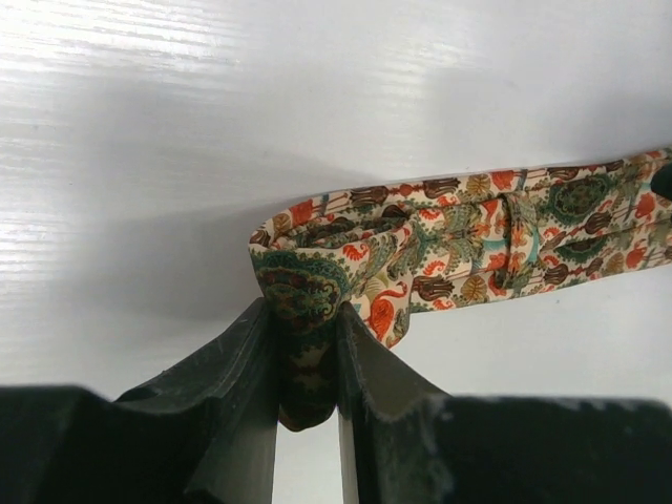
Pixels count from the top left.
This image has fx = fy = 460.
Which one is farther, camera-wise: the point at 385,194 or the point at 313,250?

the point at 385,194

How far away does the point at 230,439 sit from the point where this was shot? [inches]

2.6 in

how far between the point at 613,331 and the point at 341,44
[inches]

10.0 in

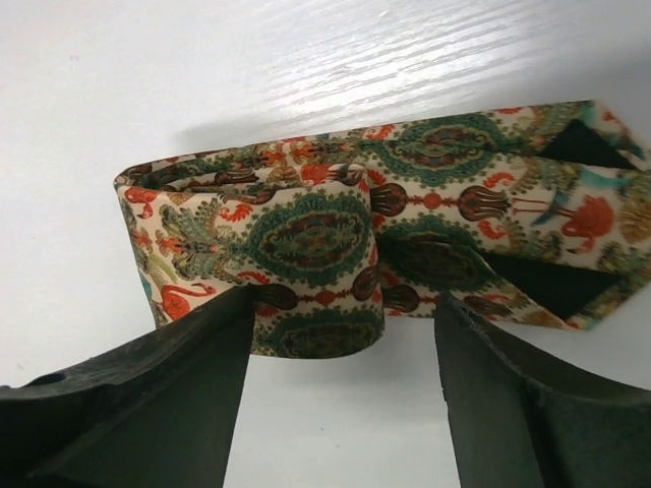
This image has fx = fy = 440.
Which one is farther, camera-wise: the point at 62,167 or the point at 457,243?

the point at 62,167

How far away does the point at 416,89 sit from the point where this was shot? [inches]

6.0 in

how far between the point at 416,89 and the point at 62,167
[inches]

6.7 in

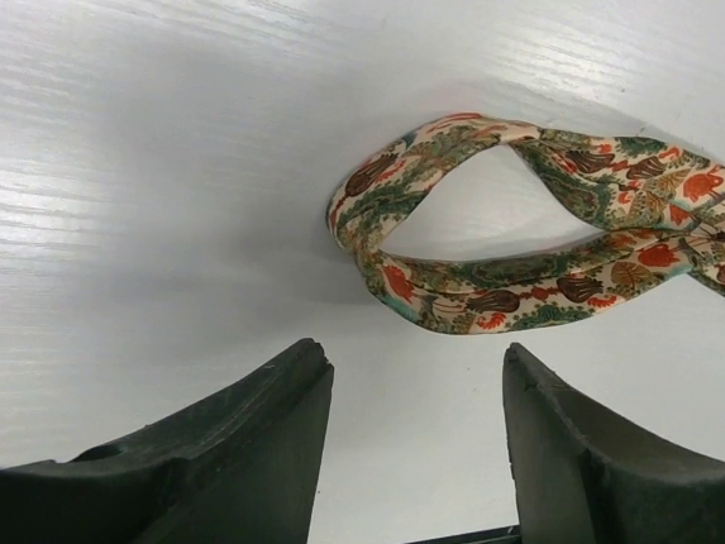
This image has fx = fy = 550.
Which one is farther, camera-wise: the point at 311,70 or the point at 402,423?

the point at 402,423

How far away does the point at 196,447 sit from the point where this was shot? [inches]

3.2 in

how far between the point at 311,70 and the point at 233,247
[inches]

2.3 in

